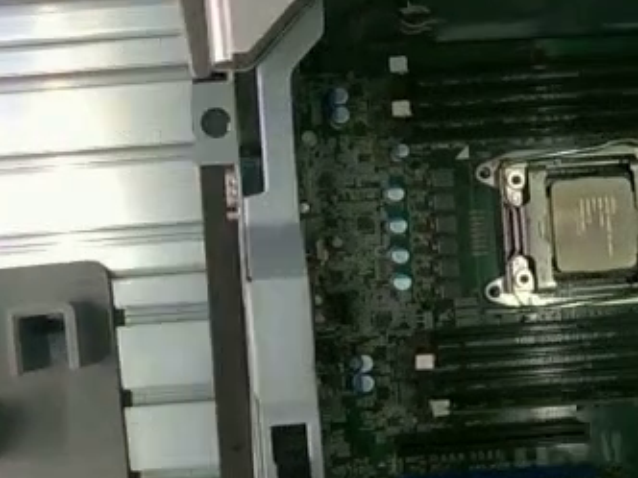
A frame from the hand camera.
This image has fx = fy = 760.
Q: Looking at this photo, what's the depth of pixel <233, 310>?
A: 35.0 cm
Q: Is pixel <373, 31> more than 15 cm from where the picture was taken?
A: Yes
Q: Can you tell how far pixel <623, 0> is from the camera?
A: 34.0 cm
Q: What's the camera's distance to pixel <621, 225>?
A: 36.7 cm
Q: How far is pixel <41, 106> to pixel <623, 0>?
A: 27.1 cm
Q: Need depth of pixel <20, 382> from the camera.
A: 35.0 cm
